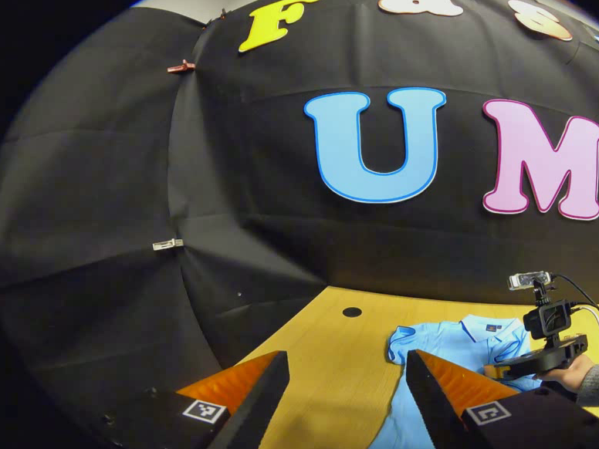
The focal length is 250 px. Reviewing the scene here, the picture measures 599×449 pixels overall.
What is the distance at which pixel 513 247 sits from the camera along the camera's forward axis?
430 mm

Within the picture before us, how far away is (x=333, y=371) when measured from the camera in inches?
15.33

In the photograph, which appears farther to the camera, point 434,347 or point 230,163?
point 230,163

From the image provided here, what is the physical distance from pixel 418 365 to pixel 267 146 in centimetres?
67.3

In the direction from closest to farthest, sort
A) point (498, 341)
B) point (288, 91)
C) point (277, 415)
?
point (277, 415), point (498, 341), point (288, 91)

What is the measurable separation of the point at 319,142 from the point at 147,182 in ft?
1.682

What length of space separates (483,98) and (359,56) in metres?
0.330

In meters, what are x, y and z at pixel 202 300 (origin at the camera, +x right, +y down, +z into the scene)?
(-0.333, 0.273, 0.745)

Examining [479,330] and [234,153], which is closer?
[479,330]

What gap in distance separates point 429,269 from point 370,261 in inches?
6.70

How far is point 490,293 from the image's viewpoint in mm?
513

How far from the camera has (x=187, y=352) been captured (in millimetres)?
683

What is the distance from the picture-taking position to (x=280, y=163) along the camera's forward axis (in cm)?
66.4

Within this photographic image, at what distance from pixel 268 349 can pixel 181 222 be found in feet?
1.618

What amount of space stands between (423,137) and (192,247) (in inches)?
28.47

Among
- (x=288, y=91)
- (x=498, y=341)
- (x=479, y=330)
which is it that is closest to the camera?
(x=498, y=341)

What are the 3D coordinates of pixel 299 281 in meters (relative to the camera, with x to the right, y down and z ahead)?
(-0.005, 0.213, 0.802)

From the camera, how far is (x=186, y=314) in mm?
713

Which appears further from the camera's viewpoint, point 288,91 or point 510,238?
point 288,91

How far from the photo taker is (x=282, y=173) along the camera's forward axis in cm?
66.9

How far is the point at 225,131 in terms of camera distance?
0.708 metres

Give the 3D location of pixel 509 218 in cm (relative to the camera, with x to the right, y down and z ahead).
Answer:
(47.5, -2.7, 41.6)

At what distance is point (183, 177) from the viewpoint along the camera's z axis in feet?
2.311
